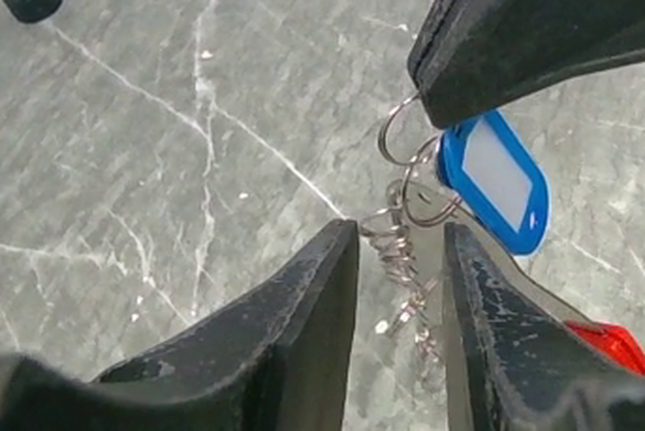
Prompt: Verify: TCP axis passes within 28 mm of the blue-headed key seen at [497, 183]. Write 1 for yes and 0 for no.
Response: 1

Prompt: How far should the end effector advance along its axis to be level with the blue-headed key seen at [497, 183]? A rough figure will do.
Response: 0.02 m

